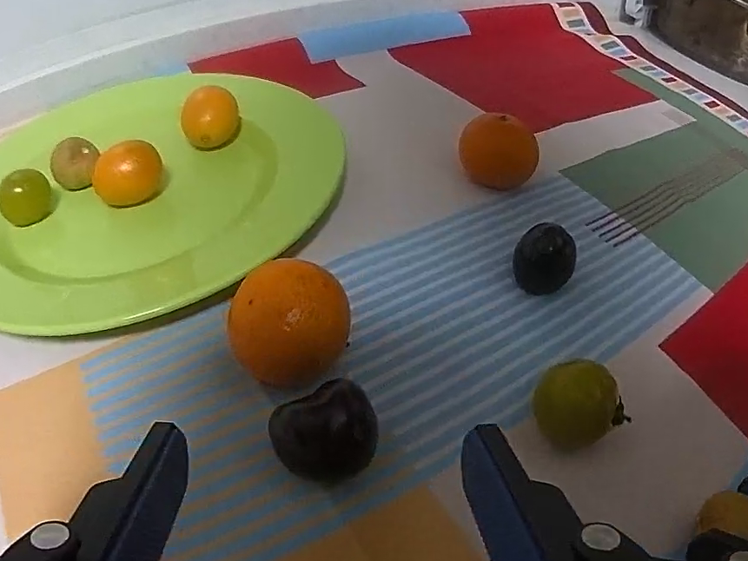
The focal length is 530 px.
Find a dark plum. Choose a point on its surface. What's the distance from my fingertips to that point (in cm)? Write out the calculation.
Where the fingertips would meet: at (323, 434), depth: about 13.1 cm
Dark plum: at (323, 429), depth: about 14.0 cm
Forward = object depth - fingertip depth = 14.0 - 13.1 = 0.9 cm
Right of the fingertips: about 0.0 cm
Down from the fingertips: about 0.1 cm
Total distance = sqrt(forward^2 + right^2 + down^2) = sqrt(0.9^2 + 0.0^2 + 0.1^2) = 0.9 cm
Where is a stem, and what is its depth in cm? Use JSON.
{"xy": [621, 416], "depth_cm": 14.3}
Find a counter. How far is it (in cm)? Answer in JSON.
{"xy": [175, 42], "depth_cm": 33.5}
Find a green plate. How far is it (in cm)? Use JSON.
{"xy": [156, 280], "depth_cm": 19.8}
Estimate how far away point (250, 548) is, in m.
0.138
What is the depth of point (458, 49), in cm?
38.9
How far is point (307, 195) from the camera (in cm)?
22.5
